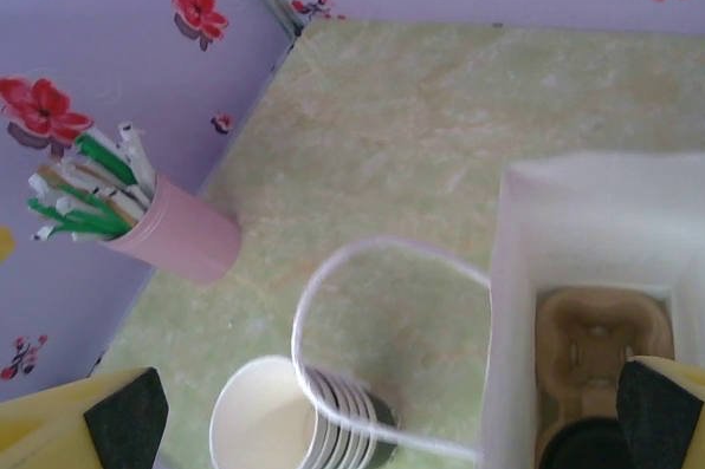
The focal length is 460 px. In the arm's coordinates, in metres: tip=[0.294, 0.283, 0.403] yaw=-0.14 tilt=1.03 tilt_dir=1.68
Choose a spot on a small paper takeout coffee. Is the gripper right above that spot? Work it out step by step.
Small paper takeout coffee: at (577, 453)
Going straight down, the gripper lands at: (547, 448)
Offset right in the picture ≈ 0.019 m
Offset up in the picture ≈ -0.004 m
Picture right, in the arm's axes = (cos(yaw), sin(yaw)) = (cos(-0.14), sin(-0.14)) = (0.990, -0.140)
Picture up, in the arm's axes = (-sin(yaw), cos(yaw)) = (0.140, 0.990)
Move = offset right × picture right + offset up × picture up = 0.019 × (0.990, -0.140) + (-0.004) × (0.140, 0.990) = (0.018, -0.007) m
New position = tip + move = (0.294, 0.283) + (0.018, -0.007) = (0.312, 0.276) m
Distance to move = √(0.018² + (-0.007)²) = 0.019 m
Lined up (within 0.02 m)? 0.019 < 0.02, so yes
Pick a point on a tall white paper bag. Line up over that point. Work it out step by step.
Tall white paper bag: at (592, 197)
Going straight down, the gripper lands at: (547, 448)
Offset right in the picture ≈ 0.060 m
Offset up in the picture ≈ 0.120 m
Picture right, in the arm's axes = (cos(yaw), sin(yaw)) = (cos(-0.14), sin(-0.14)) = (0.990, -0.140)
Picture up, in the arm's axes = (-sin(yaw), cos(yaw)) = (0.140, 0.990)
Move = offset right × picture right + offset up × picture up = 0.060 × (0.990, -0.140) + 0.120 × (0.140, 0.990) = (0.076, 0.110) m
New position = tip + move = (0.294, 0.283) + (0.076, 0.110) = (0.370, 0.393) m
Distance to move = √(0.076² + 0.110²) = 0.134 m
Lined up before moving (within 0.02 m)? 0.134 ≥ 0.02, so no
